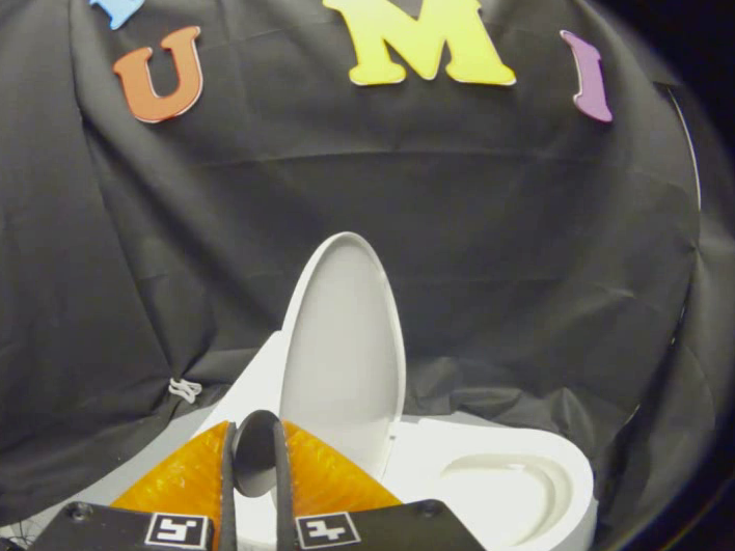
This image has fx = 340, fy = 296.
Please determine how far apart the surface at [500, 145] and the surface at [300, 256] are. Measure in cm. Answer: 66.0 cm
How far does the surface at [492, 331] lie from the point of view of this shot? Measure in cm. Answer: 97.4 cm
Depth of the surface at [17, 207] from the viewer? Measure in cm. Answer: 51.6 cm
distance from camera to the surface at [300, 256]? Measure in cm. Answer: 95.5 cm
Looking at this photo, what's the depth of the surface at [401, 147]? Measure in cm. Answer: 74.6 cm
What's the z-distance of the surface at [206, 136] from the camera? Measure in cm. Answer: 78.4 cm
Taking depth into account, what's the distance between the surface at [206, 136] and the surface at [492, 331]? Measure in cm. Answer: 105.9 cm
